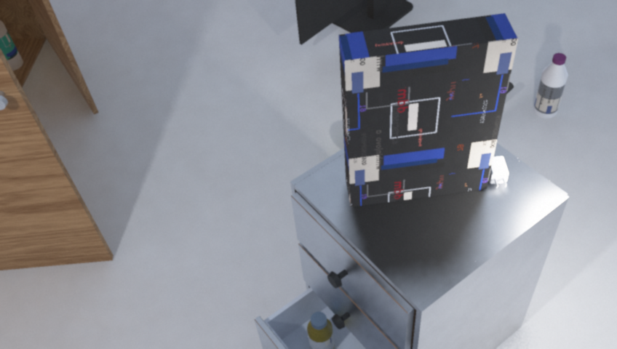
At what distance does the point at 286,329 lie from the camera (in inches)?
51.42

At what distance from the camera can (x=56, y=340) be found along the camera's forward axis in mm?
1371

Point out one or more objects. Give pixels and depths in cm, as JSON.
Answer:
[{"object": "box", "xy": [423, 107], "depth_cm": 86.5}, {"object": "charger", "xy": [498, 171], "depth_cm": 100.4}]

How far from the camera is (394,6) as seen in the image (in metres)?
2.006

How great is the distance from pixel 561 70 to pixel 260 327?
3.091 ft

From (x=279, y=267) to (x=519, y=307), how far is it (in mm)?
512

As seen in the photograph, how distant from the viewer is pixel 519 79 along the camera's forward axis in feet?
5.816

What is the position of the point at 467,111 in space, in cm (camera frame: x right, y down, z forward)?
(21.3, -8.4, 88.0)

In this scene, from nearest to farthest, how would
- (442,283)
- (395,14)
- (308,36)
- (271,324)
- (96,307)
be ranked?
(442,283)
(271,324)
(96,307)
(308,36)
(395,14)

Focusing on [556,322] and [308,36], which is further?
[308,36]

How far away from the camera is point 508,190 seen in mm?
1011

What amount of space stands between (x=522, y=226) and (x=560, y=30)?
1126 mm

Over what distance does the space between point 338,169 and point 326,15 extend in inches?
34.78

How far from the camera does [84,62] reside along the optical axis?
6.427 ft

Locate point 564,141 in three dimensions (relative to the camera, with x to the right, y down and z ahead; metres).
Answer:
(0.631, -0.081, 1.619)

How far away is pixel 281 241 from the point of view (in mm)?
1489

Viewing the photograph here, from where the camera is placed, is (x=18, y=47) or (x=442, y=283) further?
(x=18, y=47)

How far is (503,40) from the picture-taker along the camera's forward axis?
79.4cm
